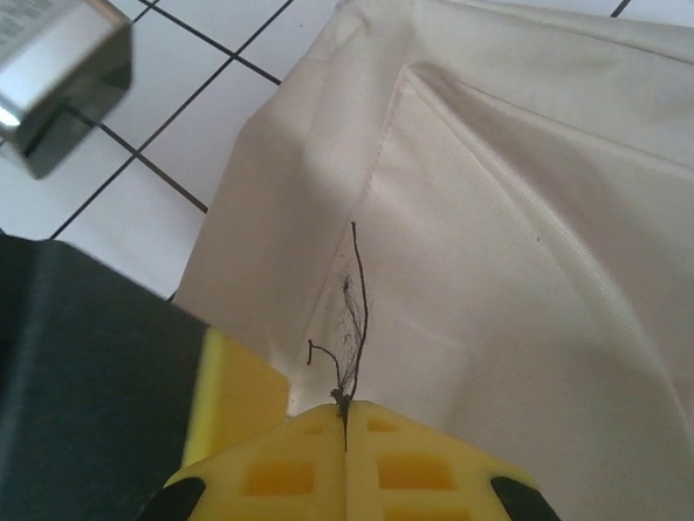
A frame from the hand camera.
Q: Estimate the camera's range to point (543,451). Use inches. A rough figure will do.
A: 8 inches
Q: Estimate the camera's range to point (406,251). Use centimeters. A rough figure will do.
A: 26 centimeters
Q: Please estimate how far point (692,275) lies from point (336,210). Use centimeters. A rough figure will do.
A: 18 centimeters
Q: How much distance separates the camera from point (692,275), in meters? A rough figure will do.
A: 0.23 meters
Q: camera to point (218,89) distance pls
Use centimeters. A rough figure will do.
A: 32 centimeters
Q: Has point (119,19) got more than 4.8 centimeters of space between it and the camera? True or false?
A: true
